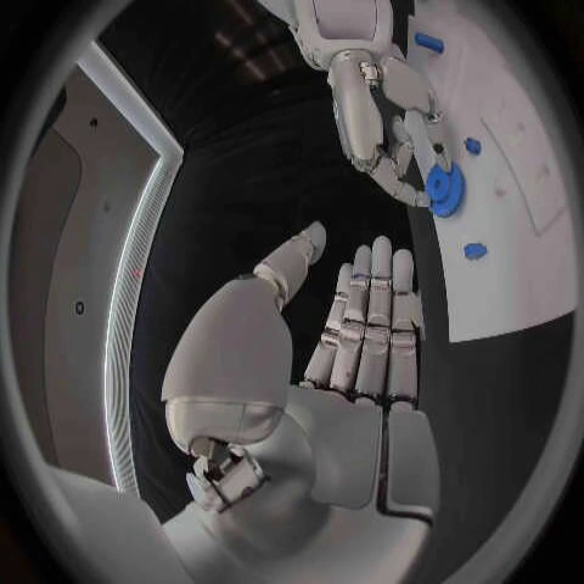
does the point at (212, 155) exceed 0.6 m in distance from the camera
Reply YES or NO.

YES

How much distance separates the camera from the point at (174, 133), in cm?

110.3 cm

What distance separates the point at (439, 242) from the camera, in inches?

8.3 in

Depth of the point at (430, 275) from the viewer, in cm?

27.0 cm

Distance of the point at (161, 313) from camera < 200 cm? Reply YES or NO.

YES

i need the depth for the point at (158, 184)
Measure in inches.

43.9 in

